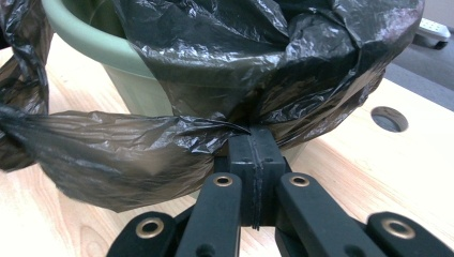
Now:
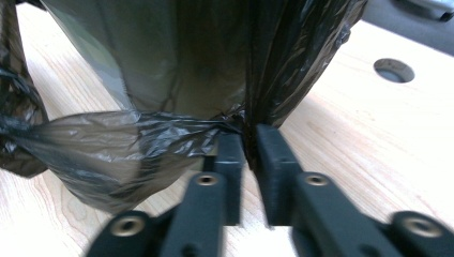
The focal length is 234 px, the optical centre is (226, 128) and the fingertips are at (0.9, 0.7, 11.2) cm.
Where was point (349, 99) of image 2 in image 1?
[348, 147]
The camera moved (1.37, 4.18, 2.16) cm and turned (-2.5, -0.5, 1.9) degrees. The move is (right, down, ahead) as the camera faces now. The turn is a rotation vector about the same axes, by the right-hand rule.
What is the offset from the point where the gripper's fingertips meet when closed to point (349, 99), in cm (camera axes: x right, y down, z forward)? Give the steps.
In image 1: (348, 147)
Lens distortion: small
Without the rotation = (348, 147) rotated by (2.5, 0.5, -1.9) degrees = (351, 133)
Parallax in y = 133 − 99 = 34 px
Pixels from centre = 133 − 128 = 5 px
Depth = (focal length × move down − pixels from centre × move ahead) ÷ parallax = (234 × 4.18 − 5 × 2.16) ÷ 34 = (978.12 − 10.8) ÷ 34 = 967.32 ÷ 34 = 28.5 cm
Right of the camera ≈ 15.2 cm
Down from the camera ≈ -3.6 cm
Offset = (right, down, depth) − fingertips = (15.2, -3.6, 28.5) − (0.9, 0.7, 11.2) = (14.3, -4.3, 17.3) cm
Is that point where the fingertips would close? no
